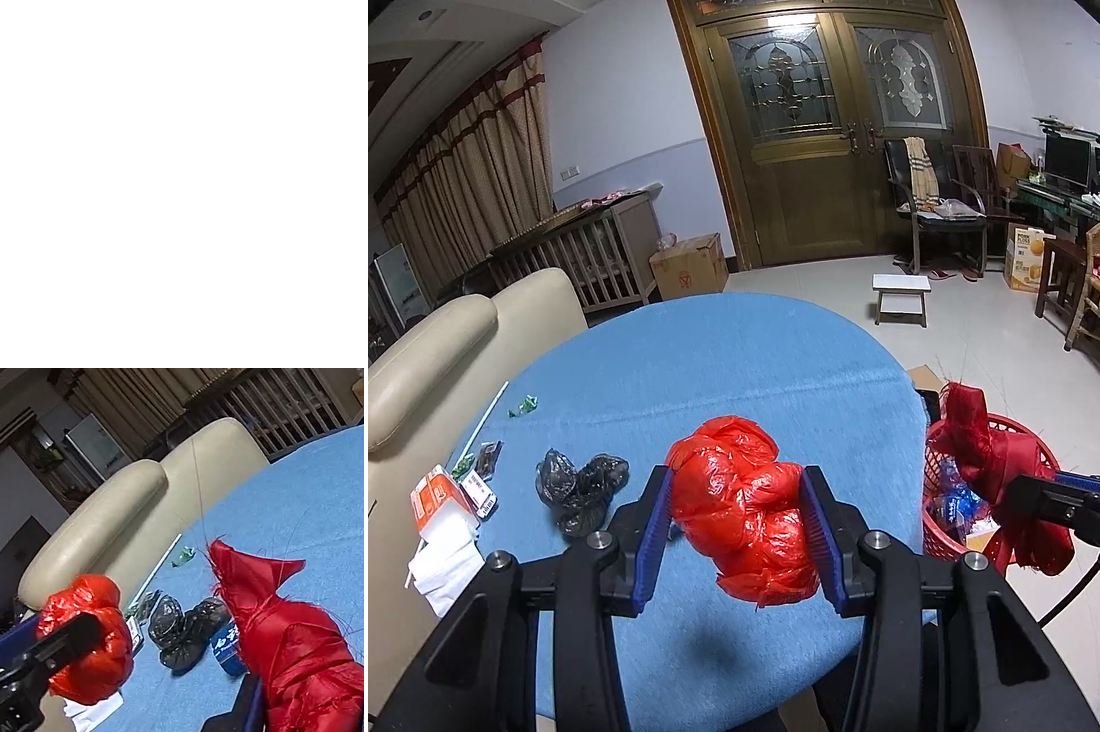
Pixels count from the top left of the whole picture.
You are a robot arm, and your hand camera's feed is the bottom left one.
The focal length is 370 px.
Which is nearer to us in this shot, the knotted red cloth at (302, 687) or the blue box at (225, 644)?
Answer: The knotted red cloth
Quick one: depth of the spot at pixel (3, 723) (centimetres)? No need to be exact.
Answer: 12 cm
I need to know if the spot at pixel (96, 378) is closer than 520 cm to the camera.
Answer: Yes
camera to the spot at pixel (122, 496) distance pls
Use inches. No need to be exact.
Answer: 39 in
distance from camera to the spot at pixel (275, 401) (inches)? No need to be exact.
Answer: 88 in
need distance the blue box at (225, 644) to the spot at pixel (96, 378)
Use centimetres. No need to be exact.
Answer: 433 cm
